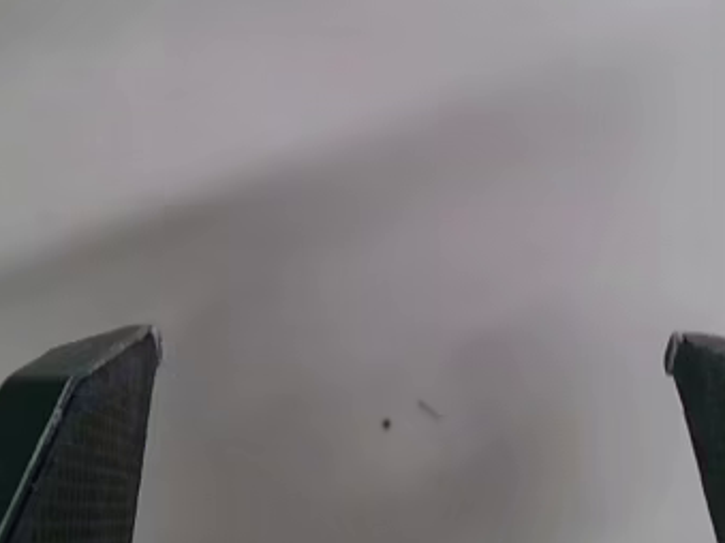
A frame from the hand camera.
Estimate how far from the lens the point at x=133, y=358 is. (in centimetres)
9.2 cm

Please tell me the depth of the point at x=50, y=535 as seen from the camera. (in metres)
0.064 m

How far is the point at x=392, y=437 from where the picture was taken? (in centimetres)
15.6 cm

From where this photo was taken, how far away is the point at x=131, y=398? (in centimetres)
9.0 cm

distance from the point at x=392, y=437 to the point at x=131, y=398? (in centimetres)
7.5 cm

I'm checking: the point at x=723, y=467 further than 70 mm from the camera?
yes

